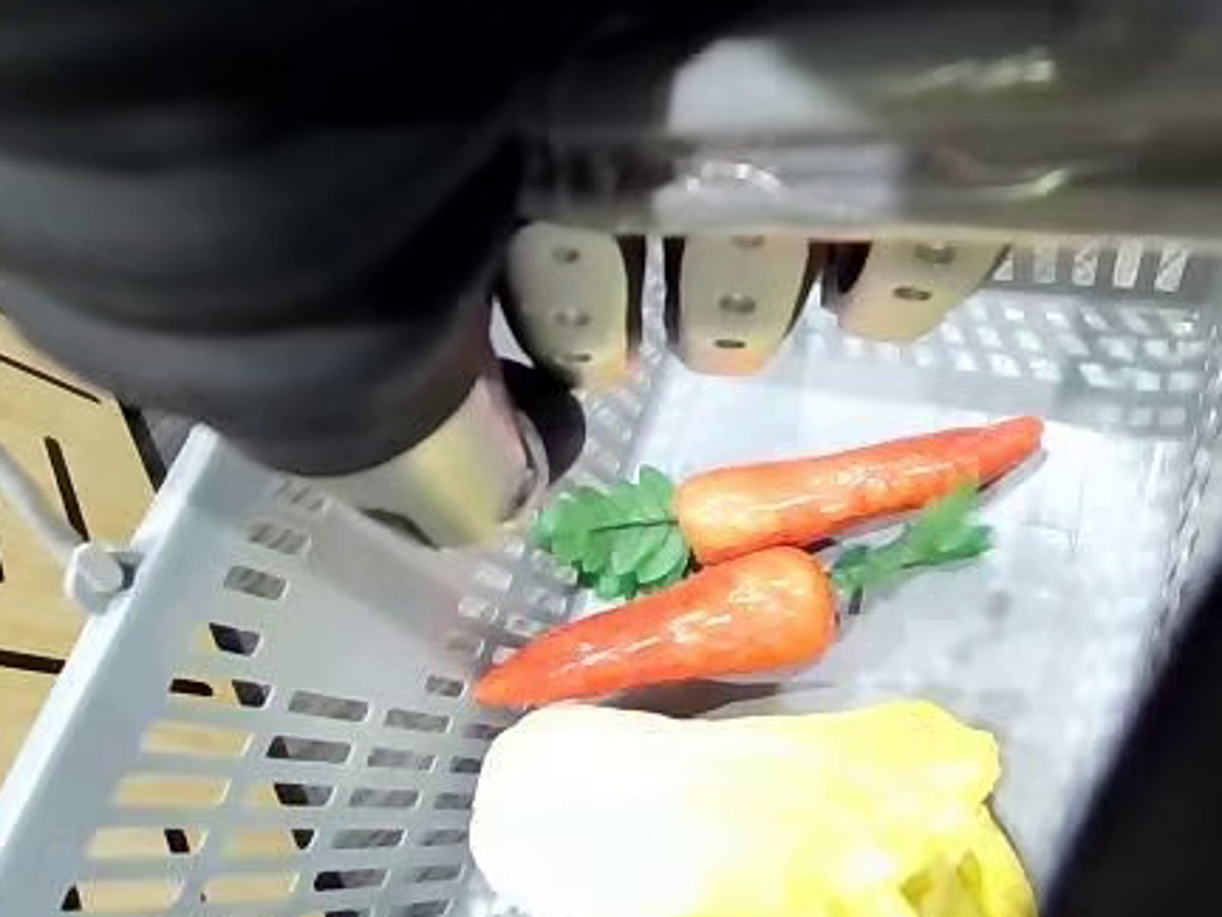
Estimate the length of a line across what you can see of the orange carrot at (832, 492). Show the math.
True span ≈ 12.1 cm
Endpoints: (678, 523), (1031, 454)
Apparent span = √((1031 - 678)² + (523 - 454)²) = 360 px
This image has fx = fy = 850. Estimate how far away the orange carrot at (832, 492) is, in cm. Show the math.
Distance from the camera = focal length × true span / apparent span = 850 × 12.1 / 360 = 28.6 cm
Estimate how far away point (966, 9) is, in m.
0.056
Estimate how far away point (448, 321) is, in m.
0.073
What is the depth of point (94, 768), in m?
0.206
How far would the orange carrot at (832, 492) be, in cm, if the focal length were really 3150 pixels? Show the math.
Distance from the camera = focal length × true span / apparent span = 3150 × 12.1 / 360 = 105.9 cm
